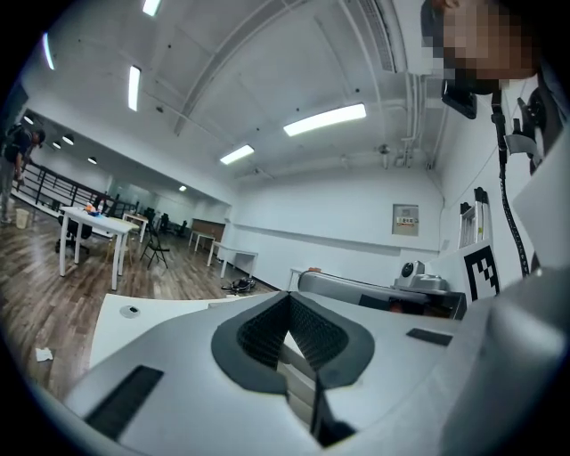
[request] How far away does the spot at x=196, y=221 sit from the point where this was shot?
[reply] Around 19.3 ft
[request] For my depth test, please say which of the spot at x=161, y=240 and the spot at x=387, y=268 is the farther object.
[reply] The spot at x=161, y=240
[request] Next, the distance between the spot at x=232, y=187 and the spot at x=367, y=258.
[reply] Around 15.6 ft
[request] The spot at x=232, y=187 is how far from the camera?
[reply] Around 15.5 ft
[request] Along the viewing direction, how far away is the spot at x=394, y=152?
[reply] Around 6.1 ft
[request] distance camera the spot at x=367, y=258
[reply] Around 7.2 ft
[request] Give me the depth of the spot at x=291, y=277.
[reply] Around 7.8 ft
